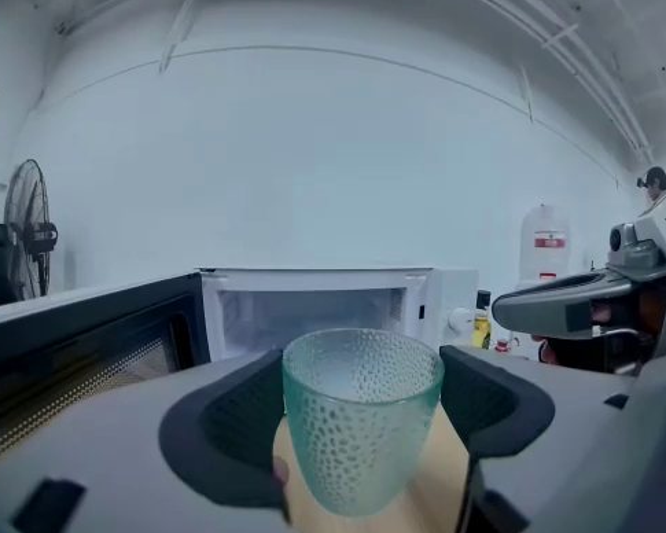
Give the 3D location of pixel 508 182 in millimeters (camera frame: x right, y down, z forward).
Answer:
(1120, -536, 987)

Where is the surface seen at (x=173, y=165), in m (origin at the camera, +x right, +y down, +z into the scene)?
(-0.781, -0.465, 0.822)

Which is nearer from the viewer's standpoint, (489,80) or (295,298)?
(295,298)

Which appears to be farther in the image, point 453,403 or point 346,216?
point 346,216

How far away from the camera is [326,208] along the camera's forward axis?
91.2cm

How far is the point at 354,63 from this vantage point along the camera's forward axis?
842mm

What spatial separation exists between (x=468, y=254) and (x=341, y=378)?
1.17 meters

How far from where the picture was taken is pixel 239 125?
833 mm

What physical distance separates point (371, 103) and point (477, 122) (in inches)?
27.93

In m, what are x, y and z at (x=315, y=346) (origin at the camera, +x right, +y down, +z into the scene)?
(-0.010, 0.041, 0.104)

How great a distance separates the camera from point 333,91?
0.85 m

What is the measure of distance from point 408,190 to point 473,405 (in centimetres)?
103.1

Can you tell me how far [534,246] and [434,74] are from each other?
1.27m

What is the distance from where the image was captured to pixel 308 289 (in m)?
0.28

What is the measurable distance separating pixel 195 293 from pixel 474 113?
1.60m

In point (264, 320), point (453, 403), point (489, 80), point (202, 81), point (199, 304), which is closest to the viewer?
point (453, 403)

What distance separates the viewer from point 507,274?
1.05m

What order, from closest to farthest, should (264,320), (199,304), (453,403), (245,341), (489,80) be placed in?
(453,403) → (199,304) → (245,341) → (264,320) → (489,80)

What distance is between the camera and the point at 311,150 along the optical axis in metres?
0.88

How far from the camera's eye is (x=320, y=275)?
28.0 centimetres

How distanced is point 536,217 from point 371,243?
109.5 cm

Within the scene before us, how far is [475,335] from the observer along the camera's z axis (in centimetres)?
32.8

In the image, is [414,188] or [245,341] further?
[414,188]
